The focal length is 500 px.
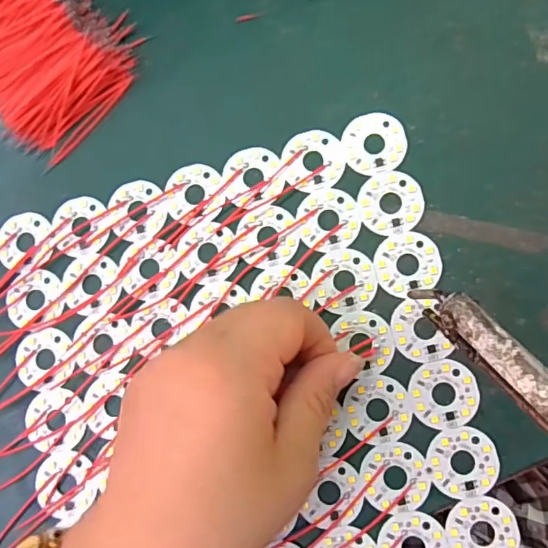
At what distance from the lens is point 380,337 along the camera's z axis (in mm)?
232

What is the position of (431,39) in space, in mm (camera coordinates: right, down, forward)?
(79, -116, 249)

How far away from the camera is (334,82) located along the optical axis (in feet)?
0.837

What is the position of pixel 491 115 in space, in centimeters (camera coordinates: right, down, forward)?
(10.5, -7.6, 23.6)

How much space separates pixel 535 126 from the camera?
0.232 m

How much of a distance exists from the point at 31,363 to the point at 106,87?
14.7 centimetres

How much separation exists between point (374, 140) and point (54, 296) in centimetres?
18.0

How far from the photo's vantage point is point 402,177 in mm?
240

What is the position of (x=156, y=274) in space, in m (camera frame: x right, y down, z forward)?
(-0.057, 0.001, 0.256)

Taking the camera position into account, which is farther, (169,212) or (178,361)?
(169,212)

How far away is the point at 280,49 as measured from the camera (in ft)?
0.866

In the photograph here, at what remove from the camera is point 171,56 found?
0.274m

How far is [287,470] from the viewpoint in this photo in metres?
0.175

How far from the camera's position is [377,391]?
0.750 feet

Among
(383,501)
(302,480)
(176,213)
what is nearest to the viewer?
(302,480)

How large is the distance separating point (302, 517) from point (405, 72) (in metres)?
0.219

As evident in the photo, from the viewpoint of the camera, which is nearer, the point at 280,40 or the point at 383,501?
the point at 383,501

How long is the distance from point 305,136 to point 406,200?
0.060 metres

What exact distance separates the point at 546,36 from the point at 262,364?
0.208 meters

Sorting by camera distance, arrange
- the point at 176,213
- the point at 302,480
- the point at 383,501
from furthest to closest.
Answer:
the point at 176,213 → the point at 383,501 → the point at 302,480

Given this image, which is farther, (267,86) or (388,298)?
(267,86)

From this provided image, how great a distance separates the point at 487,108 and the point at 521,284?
0.086 meters

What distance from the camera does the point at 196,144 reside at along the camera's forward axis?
26.4 centimetres
